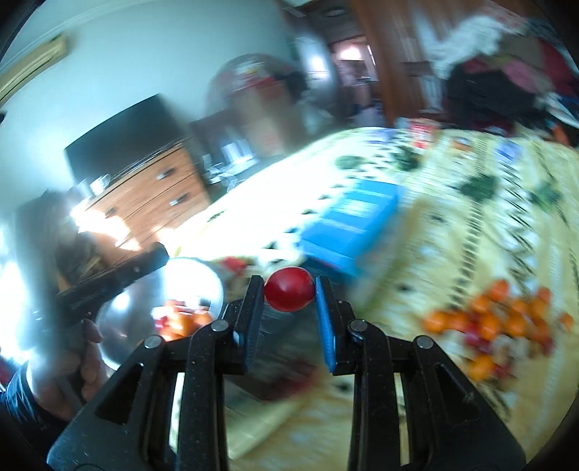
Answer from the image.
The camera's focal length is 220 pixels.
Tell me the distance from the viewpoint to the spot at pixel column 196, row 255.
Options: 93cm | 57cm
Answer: 57cm
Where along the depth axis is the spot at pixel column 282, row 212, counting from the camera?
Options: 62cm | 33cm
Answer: 62cm
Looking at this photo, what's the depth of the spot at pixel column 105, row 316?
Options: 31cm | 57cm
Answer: 31cm
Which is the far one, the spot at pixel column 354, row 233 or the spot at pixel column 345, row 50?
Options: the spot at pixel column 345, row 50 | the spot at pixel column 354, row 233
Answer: the spot at pixel column 345, row 50
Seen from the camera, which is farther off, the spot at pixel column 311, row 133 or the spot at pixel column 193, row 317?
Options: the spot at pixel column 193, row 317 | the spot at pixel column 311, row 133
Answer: the spot at pixel column 311, row 133
